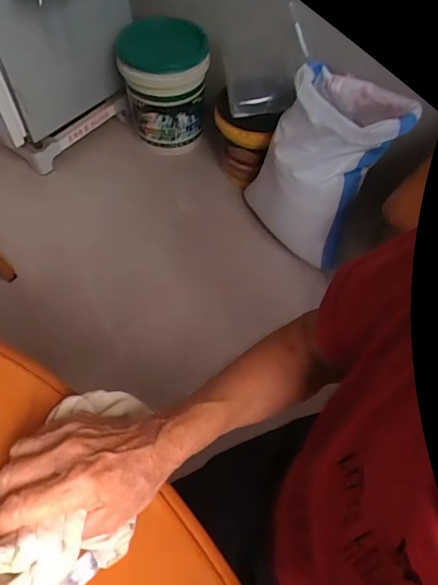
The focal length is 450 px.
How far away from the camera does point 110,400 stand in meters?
0.39

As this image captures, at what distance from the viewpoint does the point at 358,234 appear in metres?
1.24

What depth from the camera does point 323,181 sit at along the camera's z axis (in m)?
1.13

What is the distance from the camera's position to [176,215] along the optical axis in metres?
1.56

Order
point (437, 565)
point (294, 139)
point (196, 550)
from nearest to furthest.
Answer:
1. point (437, 565)
2. point (196, 550)
3. point (294, 139)

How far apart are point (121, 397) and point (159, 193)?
1.23m

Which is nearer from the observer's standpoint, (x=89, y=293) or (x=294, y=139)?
(x=294, y=139)

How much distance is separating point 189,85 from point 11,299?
0.88 metres

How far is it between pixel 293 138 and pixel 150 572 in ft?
3.34

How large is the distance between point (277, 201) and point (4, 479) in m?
1.07

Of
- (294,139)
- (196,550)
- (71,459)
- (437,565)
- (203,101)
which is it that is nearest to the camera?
(437,565)

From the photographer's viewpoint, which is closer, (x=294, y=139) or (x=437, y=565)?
(x=437, y=565)

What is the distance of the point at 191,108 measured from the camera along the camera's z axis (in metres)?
1.47

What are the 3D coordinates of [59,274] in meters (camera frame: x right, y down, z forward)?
(-0.534, -0.060, 1.497)

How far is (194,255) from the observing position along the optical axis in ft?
5.23

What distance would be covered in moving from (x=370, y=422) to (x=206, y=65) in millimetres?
1304

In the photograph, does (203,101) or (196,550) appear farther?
(203,101)

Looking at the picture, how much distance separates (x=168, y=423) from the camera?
13.57 inches

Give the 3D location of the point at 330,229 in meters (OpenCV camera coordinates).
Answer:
(0.319, -0.181, 1.275)

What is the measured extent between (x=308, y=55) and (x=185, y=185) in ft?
1.85

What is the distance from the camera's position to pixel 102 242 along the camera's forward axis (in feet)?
5.02

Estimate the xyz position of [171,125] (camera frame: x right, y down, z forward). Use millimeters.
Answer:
(-164, -570, 1528)

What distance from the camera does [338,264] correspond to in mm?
1286
